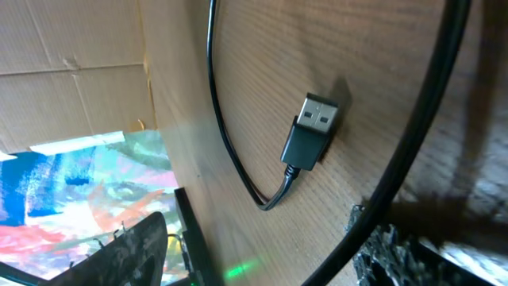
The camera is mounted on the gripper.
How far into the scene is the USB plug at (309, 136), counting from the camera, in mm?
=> 98 millimetres.
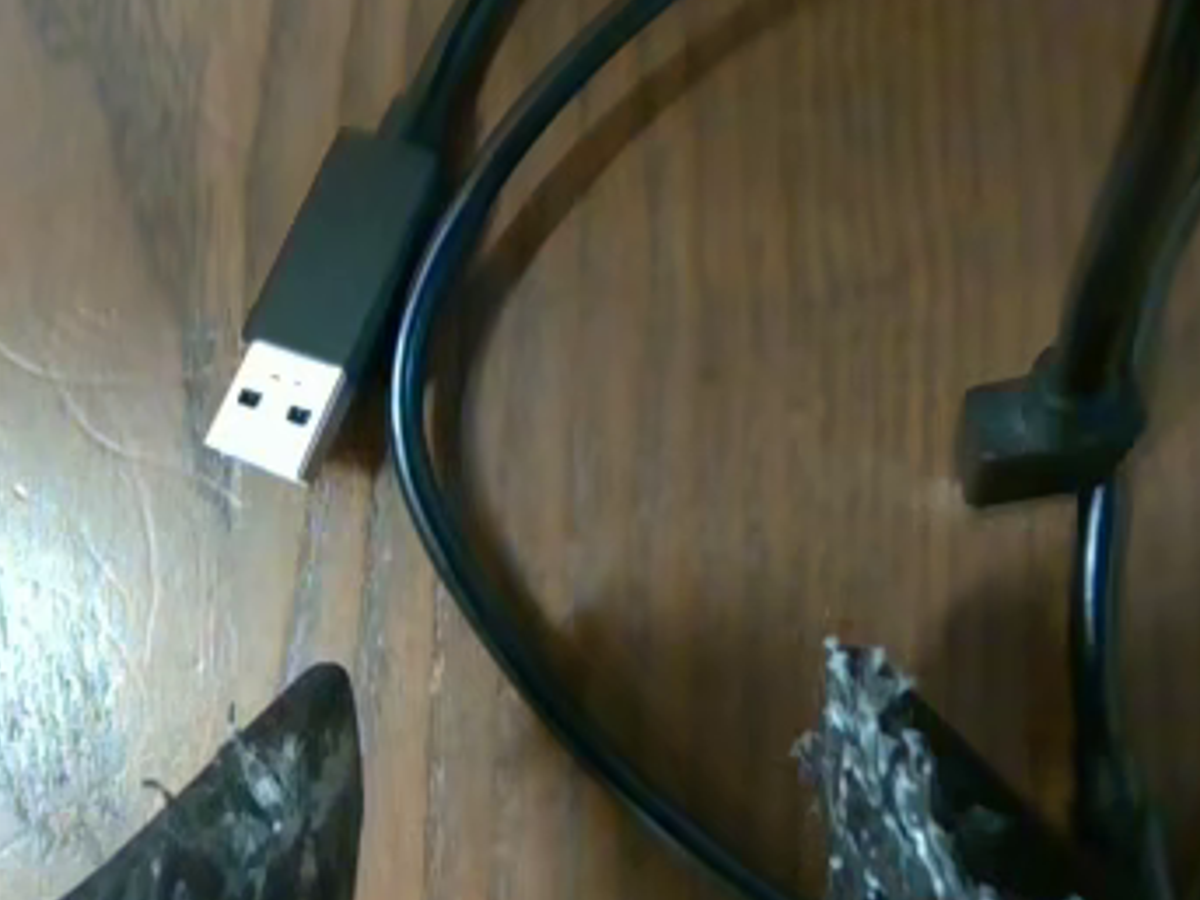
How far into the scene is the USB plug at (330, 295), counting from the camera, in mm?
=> 124 millimetres.
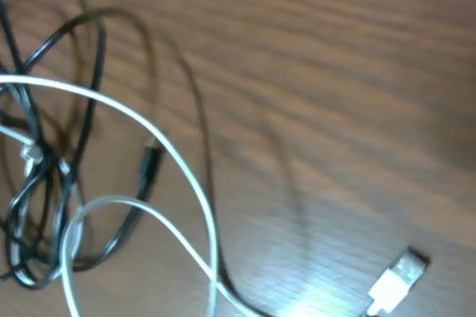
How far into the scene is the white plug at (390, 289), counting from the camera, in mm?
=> 190 millimetres.
